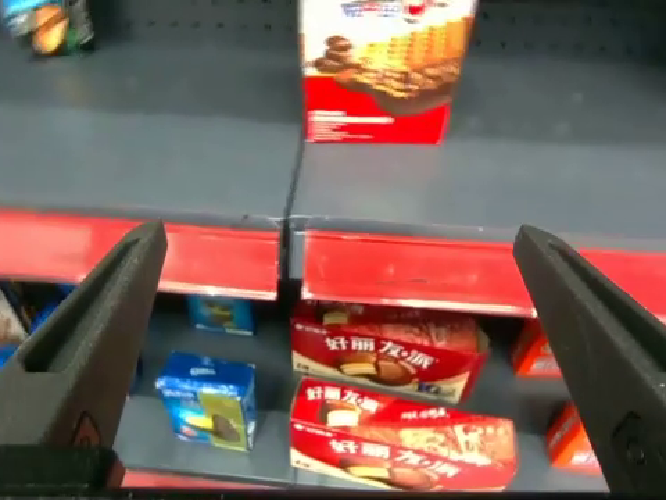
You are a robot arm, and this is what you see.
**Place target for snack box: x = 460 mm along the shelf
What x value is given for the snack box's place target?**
The place target's x value is 460 mm.

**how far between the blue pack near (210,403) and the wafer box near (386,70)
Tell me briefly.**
Roughly 38.3cm.

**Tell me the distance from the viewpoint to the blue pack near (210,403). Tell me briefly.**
It's 48.9cm away.

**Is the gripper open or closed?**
It is open

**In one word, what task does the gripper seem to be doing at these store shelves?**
Restocking

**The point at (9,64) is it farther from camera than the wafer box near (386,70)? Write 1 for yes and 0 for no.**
1

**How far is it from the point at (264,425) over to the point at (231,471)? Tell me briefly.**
~6.5cm

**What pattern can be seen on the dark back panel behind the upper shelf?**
Rows of small holes

